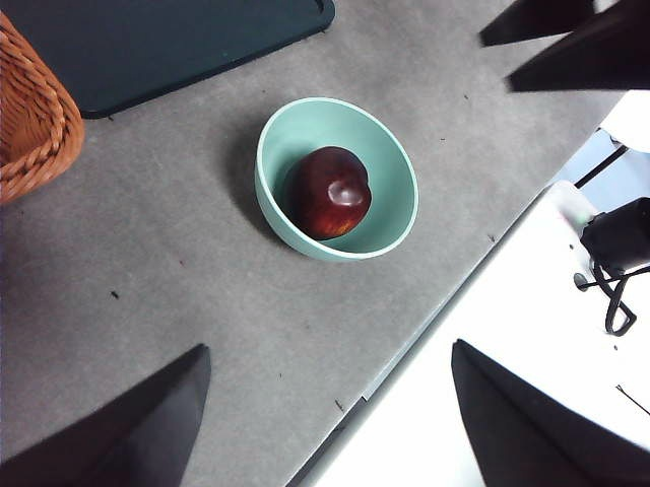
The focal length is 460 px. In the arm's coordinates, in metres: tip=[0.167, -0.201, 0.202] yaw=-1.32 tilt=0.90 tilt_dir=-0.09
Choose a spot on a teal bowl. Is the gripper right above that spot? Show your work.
Teal bowl: pixel (310, 124)
Going straight down, the gripper lands at: (215, 424)
Offset right in the picture ≈ 0.038 m
Offset up in the picture ≈ 0.205 m
Picture right, in the arm's axes = (cos(yaw), sin(yaw)) = (cos(-1.32), sin(-1.32)) = (0.248, -0.969)
Picture up, in the arm's axes = (-sin(yaw), cos(yaw)) = (0.969, 0.248)
Move = offset right · picture right + offset up · picture up = 0.038 · (0.248, -0.969) + 0.205 · (0.969, 0.248) = (0.208, 0.014) m
Target = tip + move = (0.167, -0.201) + (0.208, 0.014) = (0.375, -0.187) m
Distance to move = √(0.208² + 0.014²) = 0.208 m
Lined up (within 0.02 m)? 0.208 ≥ 0.02, so no
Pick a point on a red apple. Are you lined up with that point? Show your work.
Red apple: pixel (326, 190)
Going straight down, the gripper lands at: (215, 424)
Offset right in the picture ≈ 0.045 m
Offset up in the picture ≈ 0.138 m
Picture right, in the arm's axes = (cos(yaw), sin(yaw)) = (cos(-1.32), sin(-1.32)) = (0.248, -0.969)
Picture up, in the arm's axes = (-sin(yaw), cos(yaw)) = (0.969, 0.248)
Move = offset right · picture right + offset up · picture up = 0.045 · (0.248, -0.969) + 0.138 · (0.969, 0.248) = (0.145, -0.009) m
Target = tip + move = (0.167, -0.201) + (0.145, -0.009) = (0.312, -0.210) m
Distance to move = √(0.145² + (-0.009)²) = 0.145 m
Lined up (within 0.02 m)? 0.145 ≥ 0.02, so no
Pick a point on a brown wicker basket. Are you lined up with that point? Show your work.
Brown wicker basket: pixel (42, 124)
Going straight down, the gripper lands at: (215, 424)
Offset right in the picture ≈ -0.115 m
Offset up in the picture ≈ 0.134 m
Picture right, in the arm's axes = (cos(yaw), sin(yaw)) = (cos(-1.32), sin(-1.32)) = (0.248, -0.969)
Picture up, in the arm's axes = (-sin(yaw), cos(yaw)) = (0.969, 0.248)
Move = offset right · picture right + offset up · picture up = -0.115 · (0.248, -0.969) + 0.134 · (0.969, 0.248) = (0.101, 0.145) m
Target = tip + move = (0.167, -0.201) + (0.101, 0.145) = (0.268, -0.056) m
Distance to move = √(0.101² + 0.145²) = 0.177 m
Lined up (within 0.02 m)? 0.177 ≥ 0.02, so no
